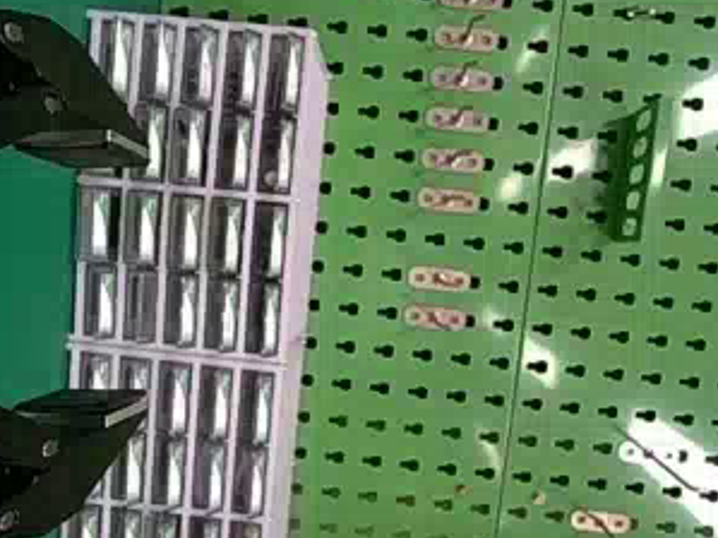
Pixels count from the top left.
the point at (503, 87) distance to camera - 71.0 centimetres
depth of the point at (639, 435) - 73.0 centimetres
the point at (567, 255) camera depth - 71.8 centimetres
Euclidean distance the point at (414, 37) to the point at (483, 438) - 59.1 centimetres
the point at (503, 87) → the point at (639, 435) length - 53.2 centimetres
camera range to the point at (414, 37) - 73.6 centimetres
